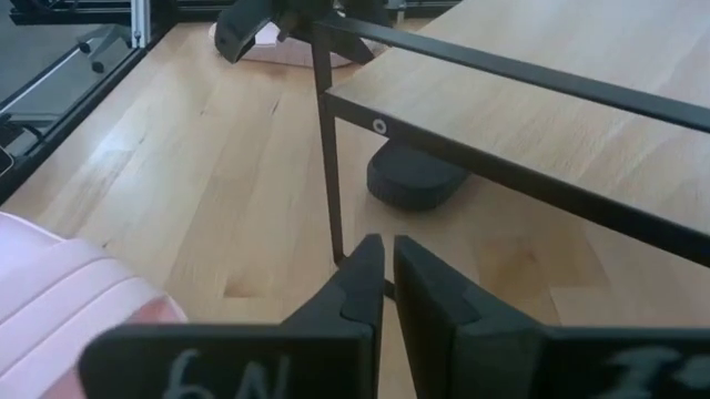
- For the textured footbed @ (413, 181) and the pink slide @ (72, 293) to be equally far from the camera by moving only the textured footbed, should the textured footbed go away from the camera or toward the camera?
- toward the camera
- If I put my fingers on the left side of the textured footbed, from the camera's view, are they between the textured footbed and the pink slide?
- yes
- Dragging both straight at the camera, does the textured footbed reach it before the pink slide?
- no
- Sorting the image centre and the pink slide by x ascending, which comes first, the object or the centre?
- the object
